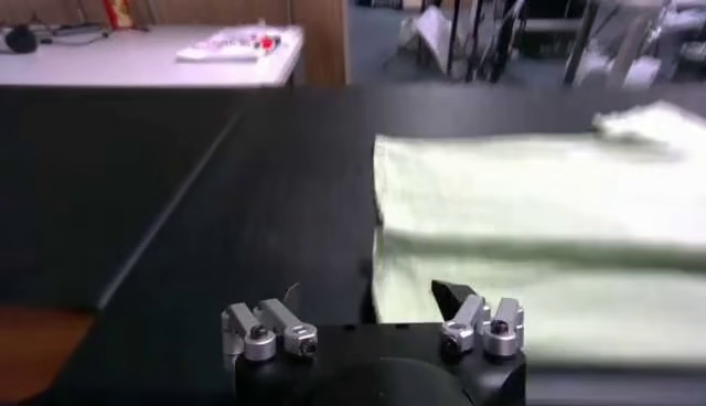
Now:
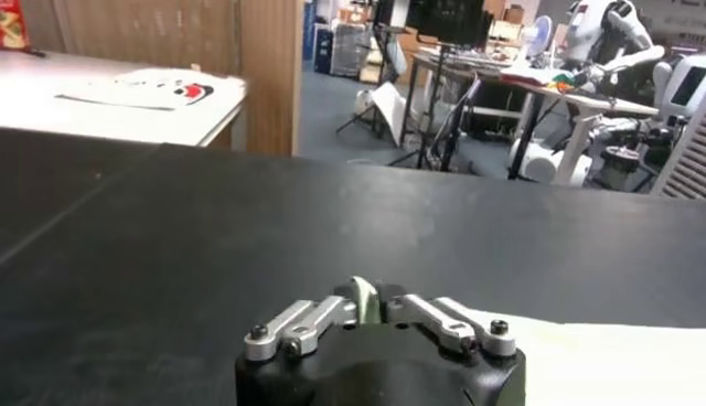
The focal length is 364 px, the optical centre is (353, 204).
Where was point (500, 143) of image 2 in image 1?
[557, 60]
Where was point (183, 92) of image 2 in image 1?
[260, 44]
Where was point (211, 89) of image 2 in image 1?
[278, 39]
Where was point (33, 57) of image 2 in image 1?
[141, 33]
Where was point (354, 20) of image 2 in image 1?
out of view
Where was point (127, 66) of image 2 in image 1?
[209, 29]
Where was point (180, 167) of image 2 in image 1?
[278, 97]
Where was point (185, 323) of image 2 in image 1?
[310, 169]
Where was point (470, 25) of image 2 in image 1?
out of view
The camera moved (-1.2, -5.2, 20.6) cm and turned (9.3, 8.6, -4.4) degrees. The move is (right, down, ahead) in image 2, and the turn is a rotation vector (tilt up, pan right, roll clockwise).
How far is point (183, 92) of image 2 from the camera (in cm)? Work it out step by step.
Same point in image 1: (260, 44)
Lens distortion: small
Without the rotation = (260, 44) rotated by (-9.3, -8.6, 4.4) degrees = (217, 96)
Disparity in x = 217 - 183 = 34 px
Pixels from centre = 217 - 353 = -136 px
Depth = (focal length * move right - pixels from centre * move ahead) / disparity = (364 * (-1.2) - (-136) * 20.6) / 34 = (-436.8 - (-2801.6)) / 34 = 2364.8 / 34 = 69.6 cm
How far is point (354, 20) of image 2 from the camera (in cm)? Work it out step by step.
Same point in image 1: out of view, so can't triangulate
Estimated depth: about 588.6 cm
